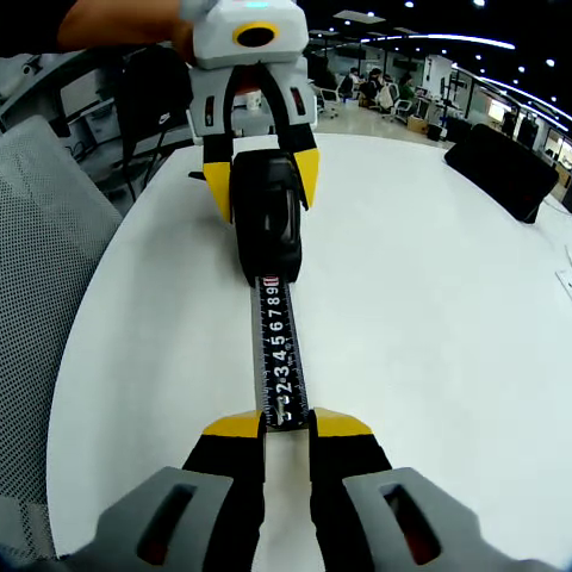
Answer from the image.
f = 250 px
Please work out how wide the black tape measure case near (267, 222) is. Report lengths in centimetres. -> Looks like 4.4 cm.
